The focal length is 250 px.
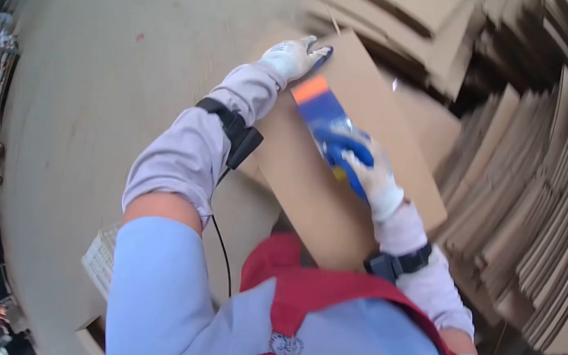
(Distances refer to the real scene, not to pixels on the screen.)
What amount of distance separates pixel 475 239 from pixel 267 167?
54.1 centimetres

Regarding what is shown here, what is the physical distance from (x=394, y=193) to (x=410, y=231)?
0.059 meters

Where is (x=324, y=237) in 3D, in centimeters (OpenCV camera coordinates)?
(7.1, 10.7, 43.4)

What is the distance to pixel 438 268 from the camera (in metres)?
0.295

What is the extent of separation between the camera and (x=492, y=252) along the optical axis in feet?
1.279

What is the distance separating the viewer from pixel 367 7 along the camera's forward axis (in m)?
0.610

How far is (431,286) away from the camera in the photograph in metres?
0.286

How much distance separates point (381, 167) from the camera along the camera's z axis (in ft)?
1.016

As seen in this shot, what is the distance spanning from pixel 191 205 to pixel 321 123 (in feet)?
0.669

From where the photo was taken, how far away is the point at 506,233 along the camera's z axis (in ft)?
1.254

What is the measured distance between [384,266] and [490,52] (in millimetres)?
891

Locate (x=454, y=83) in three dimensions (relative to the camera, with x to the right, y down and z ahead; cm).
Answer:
(62.4, -36.6, 73.4)

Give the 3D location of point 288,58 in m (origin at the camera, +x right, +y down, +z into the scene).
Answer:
(0.002, -0.187, 0.365)

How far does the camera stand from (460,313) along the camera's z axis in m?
0.257

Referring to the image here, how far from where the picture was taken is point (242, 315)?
17.7cm

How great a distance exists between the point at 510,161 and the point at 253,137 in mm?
728

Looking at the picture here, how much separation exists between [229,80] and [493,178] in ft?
2.466

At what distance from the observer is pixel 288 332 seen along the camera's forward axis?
170mm
